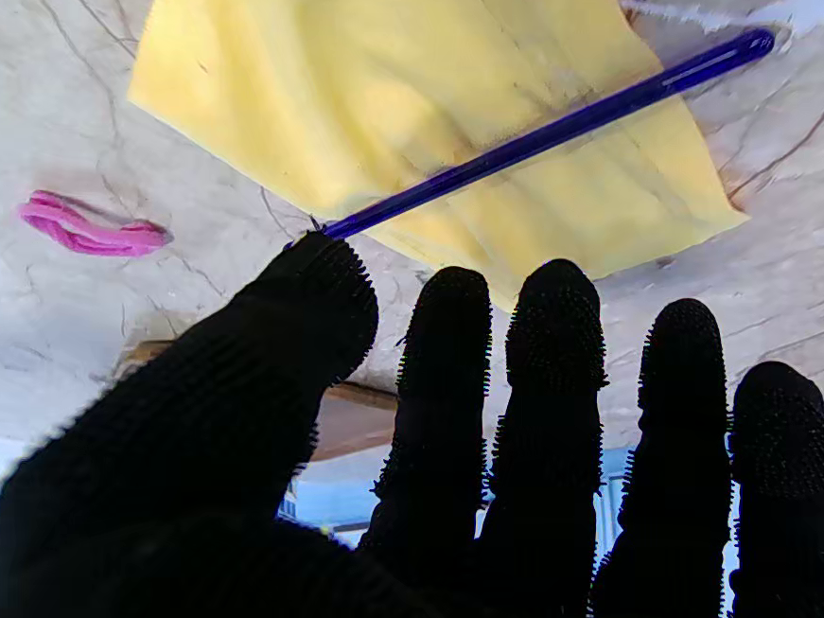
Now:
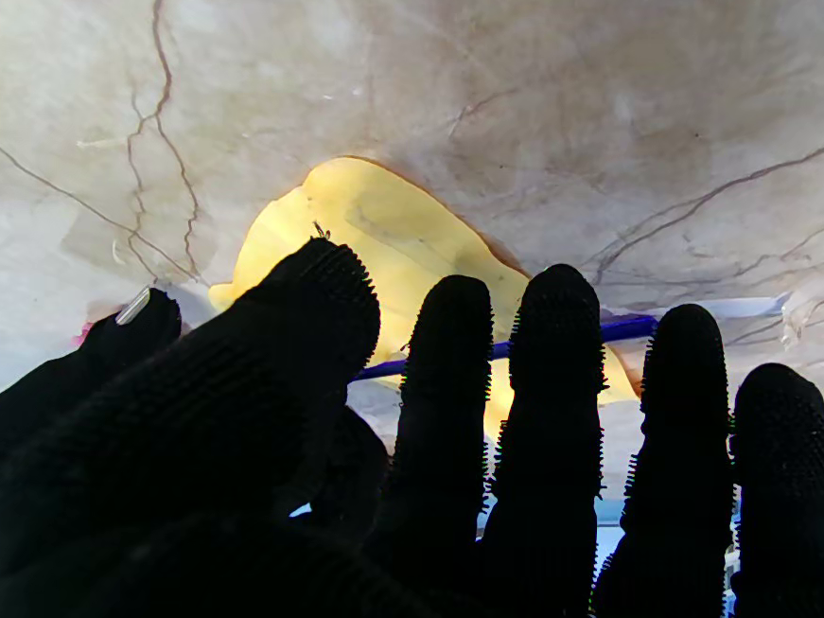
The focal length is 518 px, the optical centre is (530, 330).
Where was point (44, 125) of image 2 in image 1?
out of view
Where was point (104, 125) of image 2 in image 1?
out of view
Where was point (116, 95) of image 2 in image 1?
out of view
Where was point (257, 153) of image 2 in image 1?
out of view
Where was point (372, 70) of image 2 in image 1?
out of view
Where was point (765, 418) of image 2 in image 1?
on the gripper
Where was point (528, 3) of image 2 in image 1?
out of view
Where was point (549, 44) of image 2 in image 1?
out of view
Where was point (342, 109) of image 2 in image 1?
out of view
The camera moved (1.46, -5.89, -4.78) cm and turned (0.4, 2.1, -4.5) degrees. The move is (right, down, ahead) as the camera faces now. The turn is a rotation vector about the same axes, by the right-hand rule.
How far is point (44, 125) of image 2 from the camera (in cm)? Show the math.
In image 1: out of view, so can't triangulate
Estimated depth ≈ 11.3 cm
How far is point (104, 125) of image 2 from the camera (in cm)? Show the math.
In image 1: out of view, so can't triangulate
Estimated depth ≈ 11.1 cm
